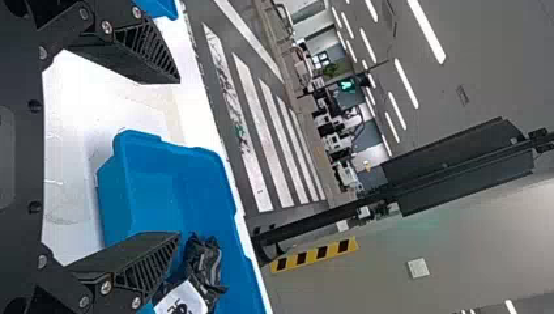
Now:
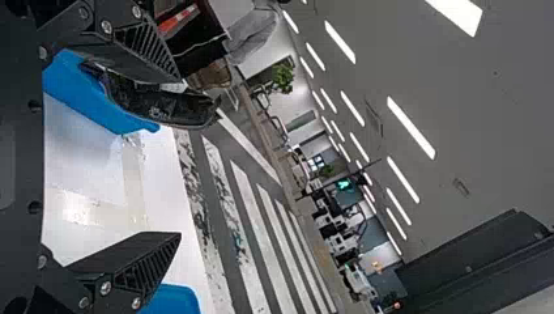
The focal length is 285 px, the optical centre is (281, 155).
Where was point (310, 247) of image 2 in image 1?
[307, 144]
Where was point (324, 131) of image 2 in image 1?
[333, 25]
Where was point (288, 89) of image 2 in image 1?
out of view
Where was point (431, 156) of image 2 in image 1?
[441, 60]
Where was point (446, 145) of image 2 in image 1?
[457, 51]
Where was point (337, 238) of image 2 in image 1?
[334, 137]
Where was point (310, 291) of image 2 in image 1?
[304, 181]
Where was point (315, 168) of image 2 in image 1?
[319, 65]
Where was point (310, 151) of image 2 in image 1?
[315, 46]
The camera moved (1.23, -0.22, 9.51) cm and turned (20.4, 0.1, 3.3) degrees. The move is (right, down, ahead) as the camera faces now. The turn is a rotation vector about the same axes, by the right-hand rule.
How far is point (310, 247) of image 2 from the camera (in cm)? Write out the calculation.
Same point in image 1: (307, 144)
Lens distortion: small
With the camera's turn undone = (307, 144) rotated by (-20.4, -0.1, -3.3) degrees = (310, 247)
Disparity in x = 310 - 310 = 0 px, too small to triangulate
Depth ≈ 671.9 cm
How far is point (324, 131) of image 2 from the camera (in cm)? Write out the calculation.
Same point in image 1: (333, 25)
Lens distortion: small
With the camera's turn undone = (333, 25) rotated by (-20.4, -0.1, -3.3) degrees = (324, 132)
Disparity in y = 132 - 131 = 1 px, too small to triangulate
Depth ≈ 800.0 cm
